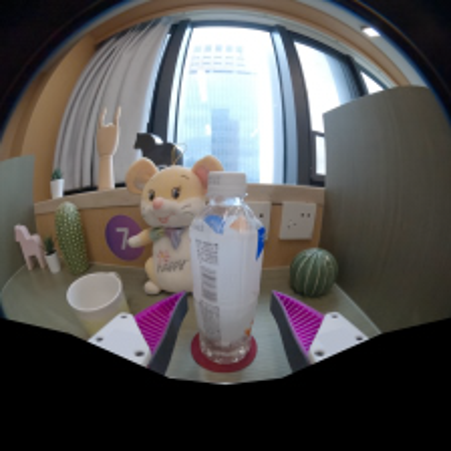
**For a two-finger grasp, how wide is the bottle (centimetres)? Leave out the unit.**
5.6

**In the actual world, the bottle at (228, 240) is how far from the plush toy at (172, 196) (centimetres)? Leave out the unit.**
18.3

